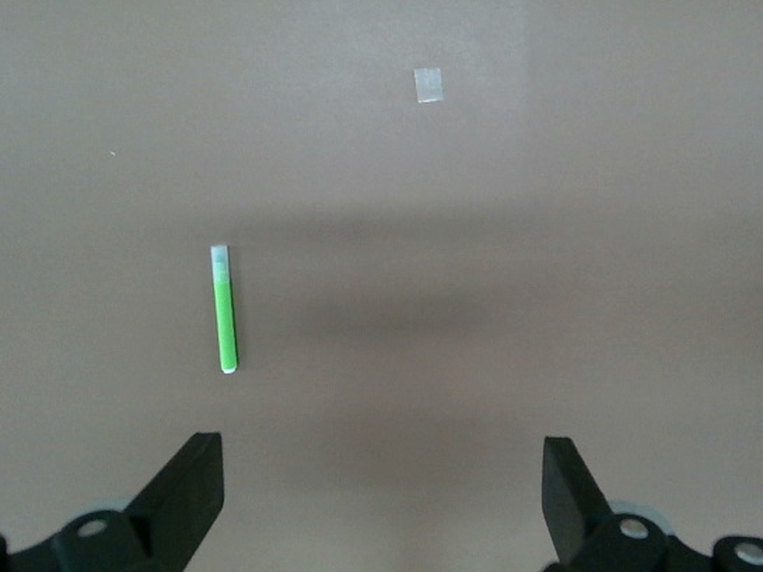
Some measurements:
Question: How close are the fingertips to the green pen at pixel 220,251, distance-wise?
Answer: 416mm

